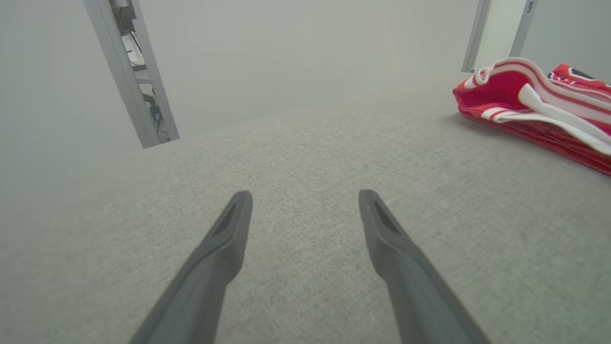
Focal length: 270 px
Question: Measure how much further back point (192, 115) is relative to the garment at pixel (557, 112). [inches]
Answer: 14.0 inches behind.

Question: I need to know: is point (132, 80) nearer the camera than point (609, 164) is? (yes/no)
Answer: No.

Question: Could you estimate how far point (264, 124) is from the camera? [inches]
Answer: Roughly 11.7 inches.

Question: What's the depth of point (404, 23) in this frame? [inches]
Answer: About 29.1 inches.

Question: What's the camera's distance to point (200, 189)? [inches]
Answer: It's roughly 7.6 inches from the lens.

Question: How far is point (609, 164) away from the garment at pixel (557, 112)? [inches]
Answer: I'd say 2.1 inches.

